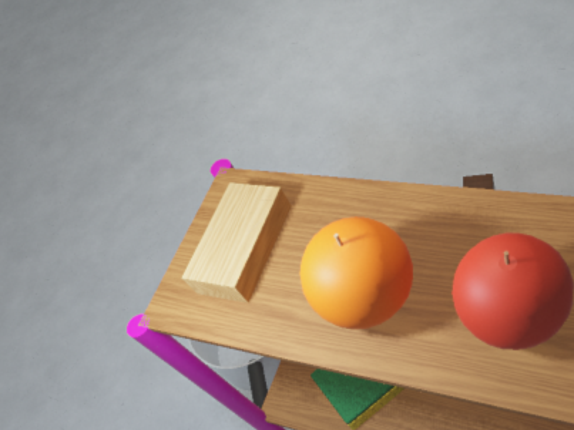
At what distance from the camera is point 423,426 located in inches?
22.50

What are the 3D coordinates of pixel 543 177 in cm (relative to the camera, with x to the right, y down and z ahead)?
(41.2, -6.0, 96.2)

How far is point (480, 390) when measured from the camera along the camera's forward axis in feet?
1.150

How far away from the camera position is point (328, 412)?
61.8 centimetres

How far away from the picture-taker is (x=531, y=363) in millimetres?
348

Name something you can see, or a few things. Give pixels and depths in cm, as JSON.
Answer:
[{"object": "block", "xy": [238, 242], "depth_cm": 46.0}]

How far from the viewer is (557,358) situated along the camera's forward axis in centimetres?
34.5

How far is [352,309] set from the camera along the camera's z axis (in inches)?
14.30

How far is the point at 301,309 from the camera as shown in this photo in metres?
0.434

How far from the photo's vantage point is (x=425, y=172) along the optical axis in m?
1.057
